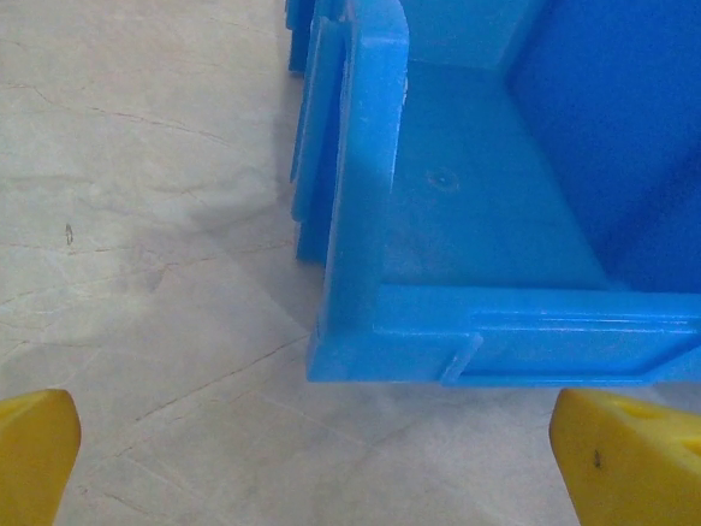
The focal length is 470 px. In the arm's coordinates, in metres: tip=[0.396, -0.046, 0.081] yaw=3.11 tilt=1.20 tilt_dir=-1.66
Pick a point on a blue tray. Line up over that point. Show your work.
Blue tray: pixel (497, 164)
Going straight down, the gripper lands at: (281, 498)
Gap right in the picture: about 0.108 m
Gap up in the picture: about 0.160 m
Picture right, in the arm's axes = (cos(yaw), sin(yaw)) = (cos(3.11), sin(3.11)) = (-1.000, 0.032)
Picture up, in the arm's axes = (-sin(yaw), cos(yaw)) = (-0.032, -1.000)
Move = gap right * picture right + gap up * picture up = 0.108 * (-1.000, 0.032) + 0.160 * (-0.032, -1.000) = (-0.113, -0.157) m
Goal = tip + move = (0.396, -0.046) + (-0.113, -0.157) = (0.283, -0.203) m
Length of the move = sqrt((-0.113)^2 + (-0.157)^2) = 0.193 m
Lined up already (within 0.02 m)? 0.193 >= 0.02, so no
